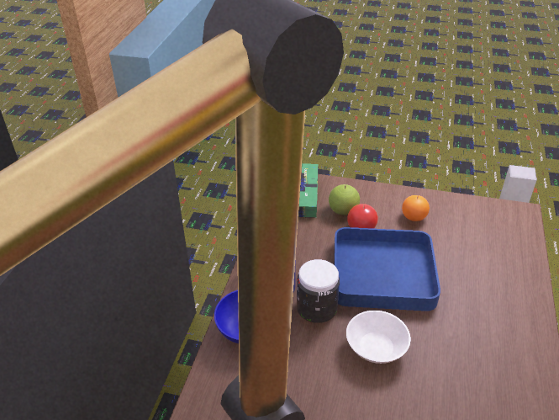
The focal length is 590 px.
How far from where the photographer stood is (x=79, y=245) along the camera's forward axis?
50.07 inches

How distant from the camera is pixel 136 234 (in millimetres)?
1554

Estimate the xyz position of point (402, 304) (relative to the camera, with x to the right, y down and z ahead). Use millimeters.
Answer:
(257, 197, 1241)

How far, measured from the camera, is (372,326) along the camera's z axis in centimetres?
120.4

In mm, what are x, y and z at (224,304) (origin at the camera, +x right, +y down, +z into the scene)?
(-113, 195, 1224)

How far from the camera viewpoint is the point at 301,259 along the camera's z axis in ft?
4.488

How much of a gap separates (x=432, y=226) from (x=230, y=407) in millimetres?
739

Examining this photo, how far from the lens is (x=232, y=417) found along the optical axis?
933mm

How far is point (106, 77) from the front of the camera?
2.484 m

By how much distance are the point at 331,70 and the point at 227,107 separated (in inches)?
4.29

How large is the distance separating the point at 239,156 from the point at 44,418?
90.8 centimetres

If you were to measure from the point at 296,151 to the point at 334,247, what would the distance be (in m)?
0.799

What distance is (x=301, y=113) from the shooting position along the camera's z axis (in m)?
0.593

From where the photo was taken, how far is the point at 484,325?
4.002ft

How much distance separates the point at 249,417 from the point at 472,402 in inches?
17.30

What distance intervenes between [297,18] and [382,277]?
897 millimetres

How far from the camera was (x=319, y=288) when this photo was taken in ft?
3.794

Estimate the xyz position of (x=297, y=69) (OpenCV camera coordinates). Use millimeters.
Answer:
(17, -127, 534)
